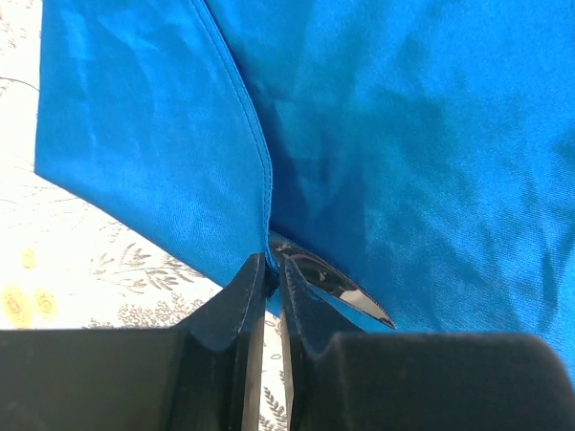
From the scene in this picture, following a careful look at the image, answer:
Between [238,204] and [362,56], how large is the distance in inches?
3.70

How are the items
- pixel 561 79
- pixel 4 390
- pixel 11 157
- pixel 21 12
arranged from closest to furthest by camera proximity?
1. pixel 4 390
2. pixel 561 79
3. pixel 21 12
4. pixel 11 157

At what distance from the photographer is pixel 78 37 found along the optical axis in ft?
0.707

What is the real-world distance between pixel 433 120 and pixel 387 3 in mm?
53

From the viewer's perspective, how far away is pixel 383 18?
16.1 centimetres

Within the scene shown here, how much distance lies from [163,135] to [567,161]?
0.631 ft

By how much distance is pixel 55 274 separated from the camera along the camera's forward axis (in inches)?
11.06

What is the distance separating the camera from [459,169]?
0.534 ft

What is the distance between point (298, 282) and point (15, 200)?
272 millimetres

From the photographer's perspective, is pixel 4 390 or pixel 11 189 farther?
pixel 11 189

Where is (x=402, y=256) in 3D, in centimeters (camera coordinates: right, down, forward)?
(5.5, 2.0, 18.0)

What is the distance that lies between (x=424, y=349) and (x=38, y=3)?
0.969ft

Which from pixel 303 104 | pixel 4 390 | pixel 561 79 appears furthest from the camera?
pixel 303 104

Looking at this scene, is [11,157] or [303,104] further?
[11,157]

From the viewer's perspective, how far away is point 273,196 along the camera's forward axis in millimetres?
197

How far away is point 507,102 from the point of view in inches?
5.94

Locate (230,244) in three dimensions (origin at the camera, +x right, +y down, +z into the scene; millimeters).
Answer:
(-32, 16, 207)

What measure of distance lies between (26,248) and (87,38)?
174 mm

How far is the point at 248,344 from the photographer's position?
3.43 inches

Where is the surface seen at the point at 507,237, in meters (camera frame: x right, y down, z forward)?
(0.094, 0.009, 0.161)

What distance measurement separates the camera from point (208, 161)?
8.08 inches

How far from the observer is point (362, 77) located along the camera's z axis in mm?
169

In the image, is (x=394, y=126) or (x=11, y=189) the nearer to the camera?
(x=394, y=126)
